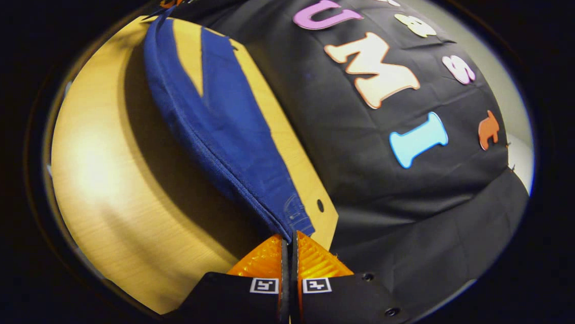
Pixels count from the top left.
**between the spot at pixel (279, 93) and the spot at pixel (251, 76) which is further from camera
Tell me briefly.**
The spot at pixel (279, 93), by depth.

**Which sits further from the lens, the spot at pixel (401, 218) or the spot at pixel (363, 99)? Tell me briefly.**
Probably the spot at pixel (401, 218).

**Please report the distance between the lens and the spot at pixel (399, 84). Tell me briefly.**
477 millimeters from the camera.

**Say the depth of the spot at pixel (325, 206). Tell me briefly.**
Somewhere near 634 millimeters.

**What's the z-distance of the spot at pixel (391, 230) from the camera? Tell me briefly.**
Depth: 649 millimeters.

